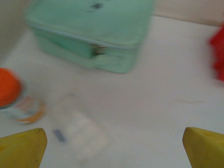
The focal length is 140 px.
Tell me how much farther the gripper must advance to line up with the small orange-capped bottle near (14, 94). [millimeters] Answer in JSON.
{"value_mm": 89}
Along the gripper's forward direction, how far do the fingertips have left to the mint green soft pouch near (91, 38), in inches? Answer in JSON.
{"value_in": 7.7}
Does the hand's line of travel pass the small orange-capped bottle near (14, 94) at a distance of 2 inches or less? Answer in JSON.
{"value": false}
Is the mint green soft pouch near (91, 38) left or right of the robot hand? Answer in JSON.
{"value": "left"}
